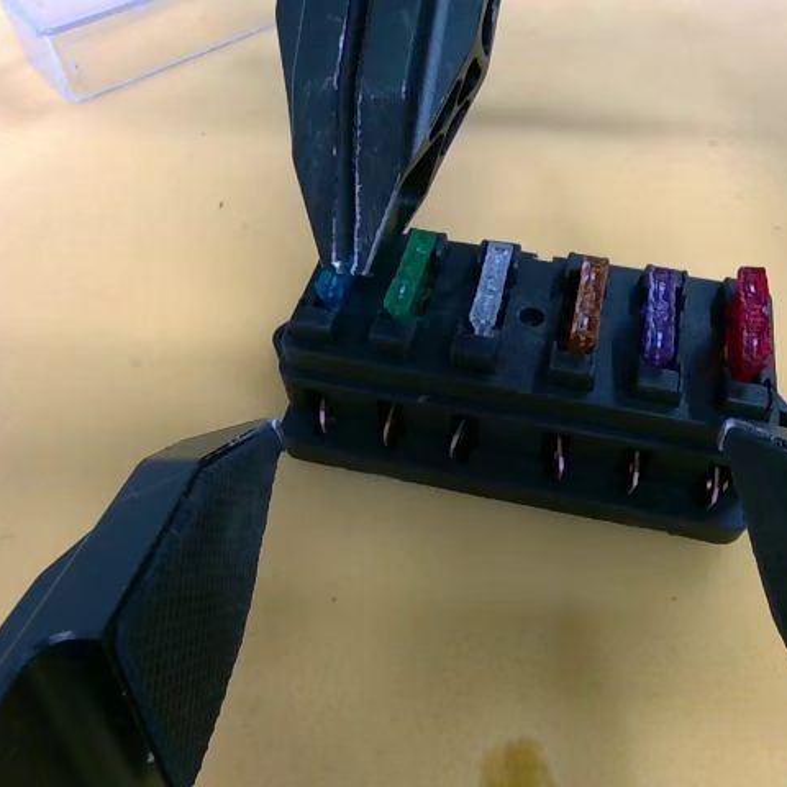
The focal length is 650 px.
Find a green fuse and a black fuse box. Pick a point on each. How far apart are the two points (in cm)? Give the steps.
Green fuse: pixel (404, 295), depth ≈ 11.8 cm
Black fuse box: pixel (505, 417), depth ≈ 11.7 cm
Offset in the image plane ≈ 2.9 cm
Depth offset = 11.8 - 11.7 = 0.1 cm
Straight-line distance = √(offset in the image plane² + depth offset²) = √(2.9² + 0.1²) = 2.9 cm
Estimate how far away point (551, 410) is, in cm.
11.6
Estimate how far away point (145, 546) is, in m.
0.06
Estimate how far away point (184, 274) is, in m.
0.16
